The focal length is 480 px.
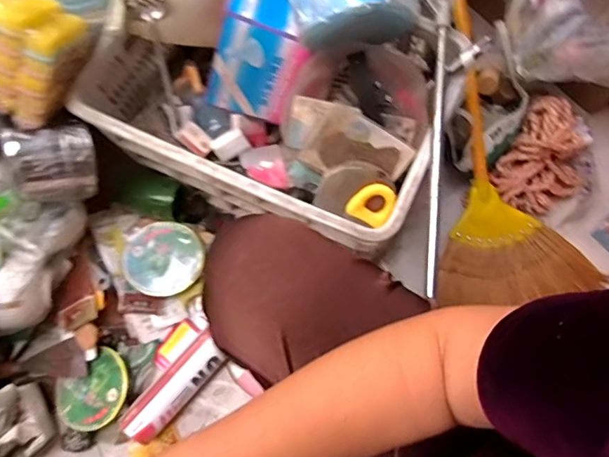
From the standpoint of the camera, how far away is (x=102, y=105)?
2.641ft

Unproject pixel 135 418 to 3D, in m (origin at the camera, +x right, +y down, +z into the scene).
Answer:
(-0.272, 0.311, 0.825)

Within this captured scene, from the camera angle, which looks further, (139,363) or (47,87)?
(139,363)

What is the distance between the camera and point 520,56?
0.82m

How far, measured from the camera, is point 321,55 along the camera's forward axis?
2.232ft

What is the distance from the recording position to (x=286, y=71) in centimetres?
73.8

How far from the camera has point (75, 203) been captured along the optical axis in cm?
85.4

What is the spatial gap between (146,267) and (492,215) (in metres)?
0.64

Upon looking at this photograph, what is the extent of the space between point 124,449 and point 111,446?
0.070ft

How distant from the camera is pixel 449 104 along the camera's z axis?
724mm

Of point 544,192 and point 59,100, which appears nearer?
point 59,100

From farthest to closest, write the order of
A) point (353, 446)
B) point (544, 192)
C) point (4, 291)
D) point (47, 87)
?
point (544, 192), point (4, 291), point (47, 87), point (353, 446)

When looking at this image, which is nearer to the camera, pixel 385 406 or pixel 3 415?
pixel 385 406

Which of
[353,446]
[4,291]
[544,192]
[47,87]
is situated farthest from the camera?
[544,192]

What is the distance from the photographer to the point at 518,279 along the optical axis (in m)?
0.86

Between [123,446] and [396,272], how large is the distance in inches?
22.47

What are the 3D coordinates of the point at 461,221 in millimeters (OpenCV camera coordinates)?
(293, -14, 863)

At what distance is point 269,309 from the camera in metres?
0.47

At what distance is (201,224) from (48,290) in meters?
0.27

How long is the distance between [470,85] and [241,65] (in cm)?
40.5

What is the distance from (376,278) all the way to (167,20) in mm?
563

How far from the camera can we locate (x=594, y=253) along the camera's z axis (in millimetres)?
881

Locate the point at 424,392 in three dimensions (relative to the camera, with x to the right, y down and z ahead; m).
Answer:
(0.079, 0.106, 0.307)
